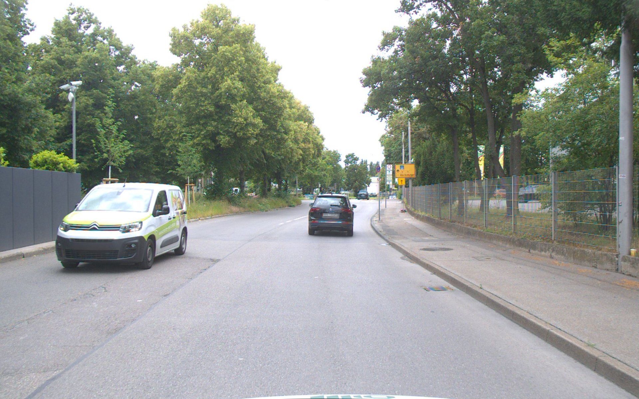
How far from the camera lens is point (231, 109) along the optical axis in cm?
3988

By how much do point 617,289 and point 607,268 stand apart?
186 centimetres

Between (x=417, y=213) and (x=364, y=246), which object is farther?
(x=417, y=213)

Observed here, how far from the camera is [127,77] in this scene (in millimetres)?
42815

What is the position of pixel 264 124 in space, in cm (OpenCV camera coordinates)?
(-460, -520, 4084)

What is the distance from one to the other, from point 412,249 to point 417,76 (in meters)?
9.22

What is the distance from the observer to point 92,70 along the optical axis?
1626 inches

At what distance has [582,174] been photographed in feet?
38.4

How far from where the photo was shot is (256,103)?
4086 centimetres

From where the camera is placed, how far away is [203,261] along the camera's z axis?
12.9 m

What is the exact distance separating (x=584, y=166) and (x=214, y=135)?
3232 centimetres

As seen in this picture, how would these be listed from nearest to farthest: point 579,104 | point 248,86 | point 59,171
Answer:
point 579,104
point 59,171
point 248,86

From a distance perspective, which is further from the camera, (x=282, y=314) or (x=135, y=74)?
(x=135, y=74)

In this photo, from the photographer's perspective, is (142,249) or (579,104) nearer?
(142,249)

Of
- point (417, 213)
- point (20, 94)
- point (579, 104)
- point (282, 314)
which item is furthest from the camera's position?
point (417, 213)

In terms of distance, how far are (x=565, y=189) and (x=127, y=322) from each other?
367 inches

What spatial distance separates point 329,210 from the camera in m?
20.5

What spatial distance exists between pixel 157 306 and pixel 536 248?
9.04 meters

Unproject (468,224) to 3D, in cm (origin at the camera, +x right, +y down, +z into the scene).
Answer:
(507, 97, 1904)

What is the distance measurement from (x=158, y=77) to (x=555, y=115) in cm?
3401

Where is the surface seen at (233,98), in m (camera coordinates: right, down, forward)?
(-7.52, -7.65, 44.18)

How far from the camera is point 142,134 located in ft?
138

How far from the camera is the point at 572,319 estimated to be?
20.4 ft
